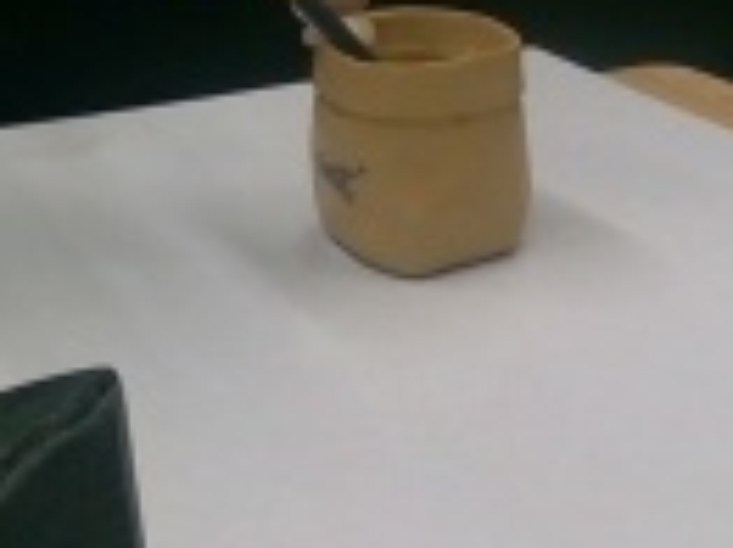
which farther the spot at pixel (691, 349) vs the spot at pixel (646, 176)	The spot at pixel (646, 176)
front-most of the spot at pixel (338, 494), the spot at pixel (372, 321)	The spot at pixel (338, 494)
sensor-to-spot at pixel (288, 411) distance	0.357 metres
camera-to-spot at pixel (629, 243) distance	0.451 metres
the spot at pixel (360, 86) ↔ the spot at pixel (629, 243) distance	0.117 metres
